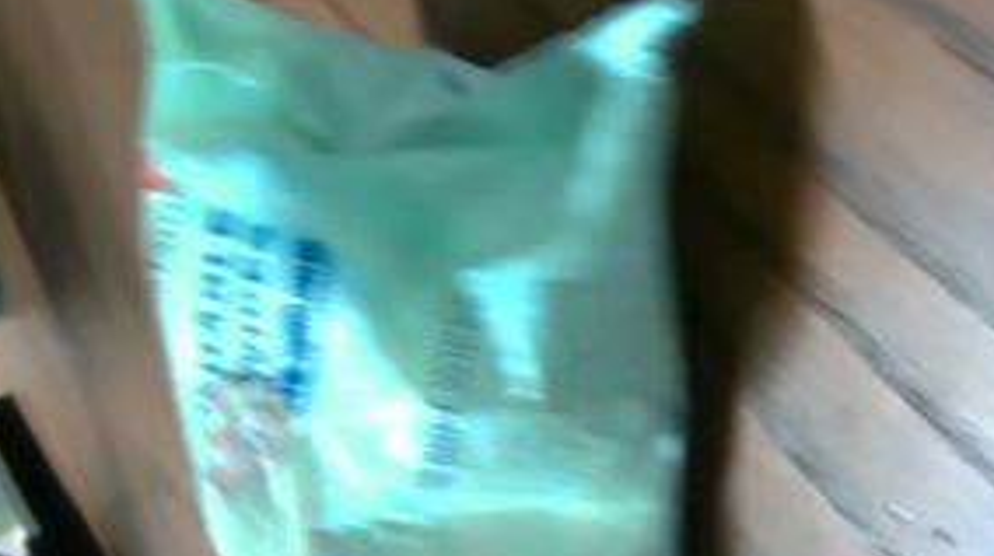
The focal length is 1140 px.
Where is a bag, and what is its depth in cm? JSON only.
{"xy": [404, 201], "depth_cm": 11.2}
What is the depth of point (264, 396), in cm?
12.3
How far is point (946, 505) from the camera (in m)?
0.104
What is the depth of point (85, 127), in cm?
30.1
